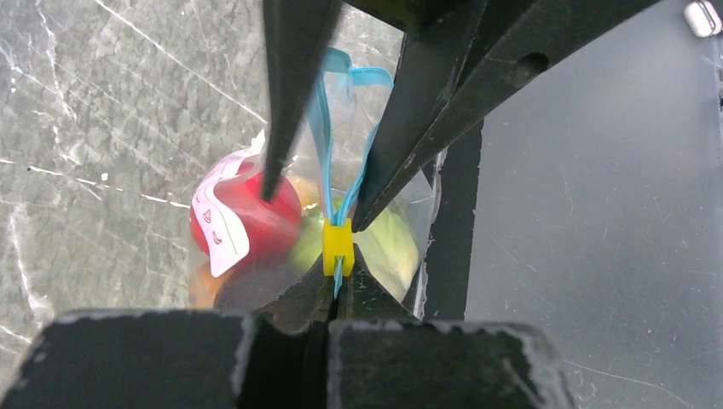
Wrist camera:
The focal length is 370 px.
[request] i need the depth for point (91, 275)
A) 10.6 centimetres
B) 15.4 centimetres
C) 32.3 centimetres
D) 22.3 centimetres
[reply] C
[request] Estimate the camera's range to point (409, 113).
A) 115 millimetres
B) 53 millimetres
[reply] A
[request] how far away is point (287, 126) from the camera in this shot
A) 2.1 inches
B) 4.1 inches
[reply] B
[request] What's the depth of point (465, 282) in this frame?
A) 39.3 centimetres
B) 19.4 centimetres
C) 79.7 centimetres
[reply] A
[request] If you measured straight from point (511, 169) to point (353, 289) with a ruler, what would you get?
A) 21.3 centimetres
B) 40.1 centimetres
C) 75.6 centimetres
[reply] B
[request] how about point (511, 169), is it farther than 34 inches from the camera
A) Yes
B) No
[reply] B
